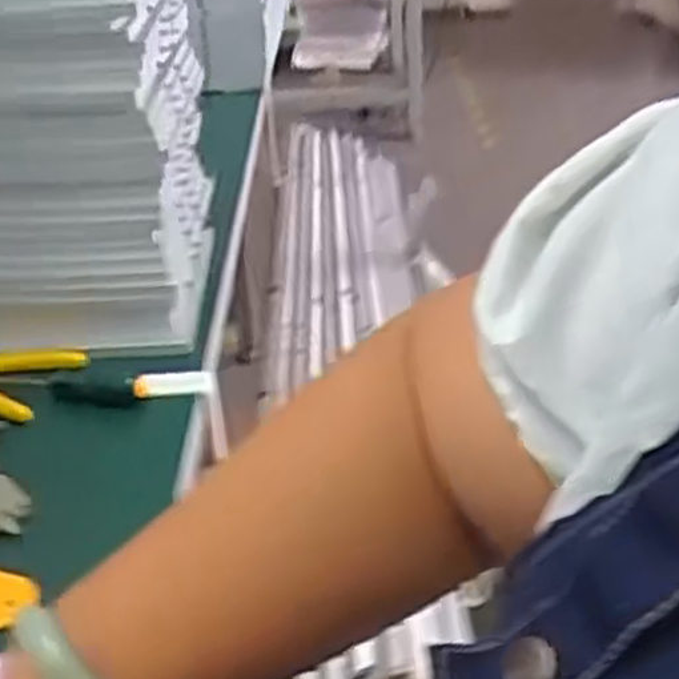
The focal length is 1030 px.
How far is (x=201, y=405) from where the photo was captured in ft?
2.261

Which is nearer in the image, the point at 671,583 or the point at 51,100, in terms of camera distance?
the point at 671,583

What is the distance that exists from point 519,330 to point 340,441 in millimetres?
103

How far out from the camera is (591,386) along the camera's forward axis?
0.278 metres

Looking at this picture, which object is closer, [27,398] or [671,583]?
[671,583]

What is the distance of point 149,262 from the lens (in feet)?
2.342

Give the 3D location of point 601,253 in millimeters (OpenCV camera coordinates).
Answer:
(70, -23, 284)

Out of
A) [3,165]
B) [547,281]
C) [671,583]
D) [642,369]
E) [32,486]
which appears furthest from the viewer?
[3,165]

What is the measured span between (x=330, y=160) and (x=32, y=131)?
2.572 feet

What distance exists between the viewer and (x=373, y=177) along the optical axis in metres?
1.441

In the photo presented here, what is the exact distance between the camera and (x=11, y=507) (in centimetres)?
58.0

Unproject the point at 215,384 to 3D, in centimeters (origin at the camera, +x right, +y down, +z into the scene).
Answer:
(-8.5, 3.0, 69.8)

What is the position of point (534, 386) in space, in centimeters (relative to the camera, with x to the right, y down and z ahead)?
(5.4, 1.3, 29.1)

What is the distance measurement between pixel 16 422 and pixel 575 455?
18.33 inches

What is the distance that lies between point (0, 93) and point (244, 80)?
894 mm

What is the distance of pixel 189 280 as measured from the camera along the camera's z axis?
0.776 metres

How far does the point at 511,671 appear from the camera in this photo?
0.814ft

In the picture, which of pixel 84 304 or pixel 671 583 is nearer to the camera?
pixel 671 583

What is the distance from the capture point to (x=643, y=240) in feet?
0.888

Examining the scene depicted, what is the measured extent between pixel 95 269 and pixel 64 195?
57 mm

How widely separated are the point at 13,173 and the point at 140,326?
137 millimetres

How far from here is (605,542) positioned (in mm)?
239

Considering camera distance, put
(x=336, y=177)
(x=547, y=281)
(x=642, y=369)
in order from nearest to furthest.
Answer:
(x=642, y=369) → (x=547, y=281) → (x=336, y=177)
